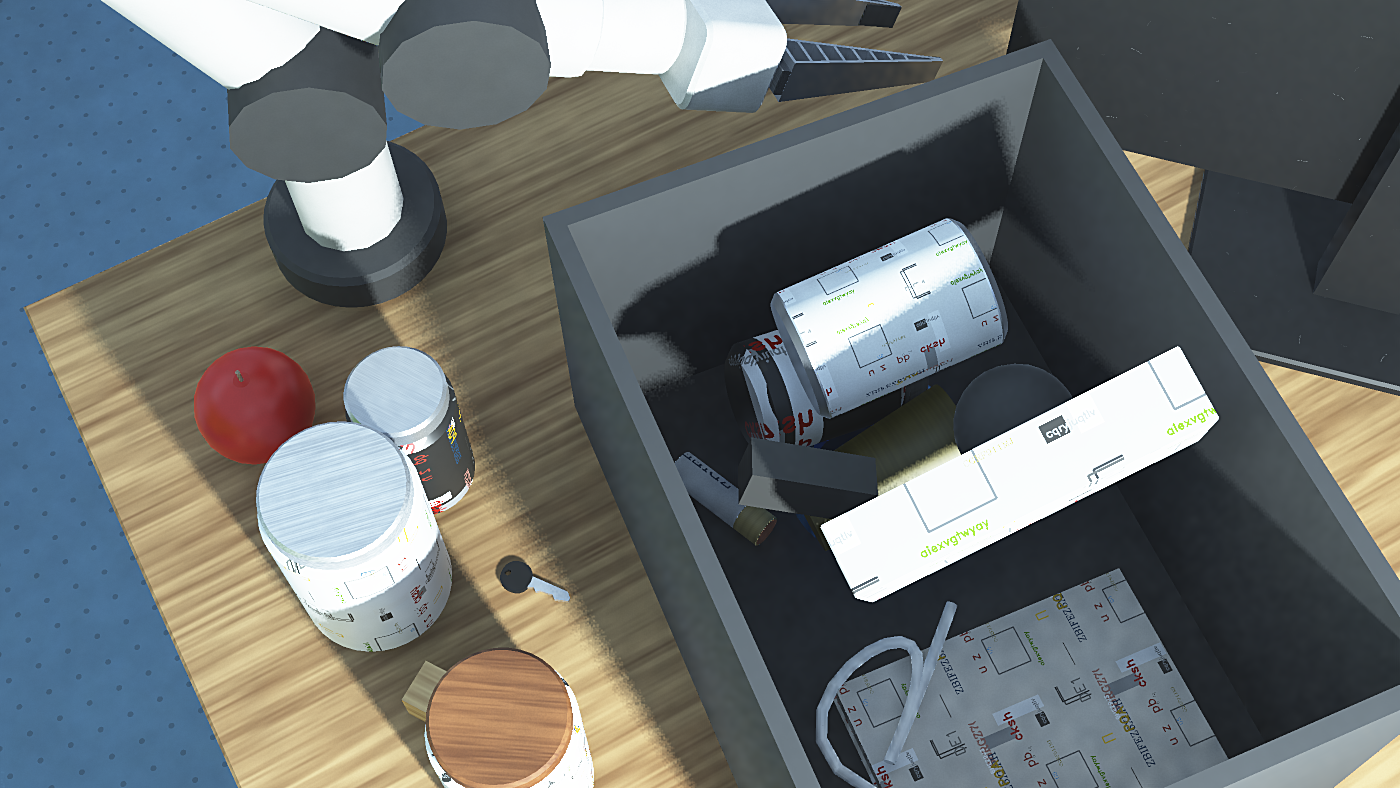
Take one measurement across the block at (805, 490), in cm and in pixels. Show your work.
Real span ≈ 3.5 cm
Endpoints: (802, 514), (813, 448)
Span in the image = √((813 − 802)² + (514 − 448)²) = 67 px
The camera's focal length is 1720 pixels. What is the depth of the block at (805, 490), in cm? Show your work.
Distance = focal length × real span / span in the image = 1720 × 3.5 / 67 = 89.9 cm
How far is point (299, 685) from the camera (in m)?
1.016
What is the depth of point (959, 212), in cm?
106.0
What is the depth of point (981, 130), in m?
0.986
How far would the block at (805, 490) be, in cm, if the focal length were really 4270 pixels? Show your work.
Distance = focal length × real span / span in the image = 4270 × 3.5 / 67 = 223.1 cm
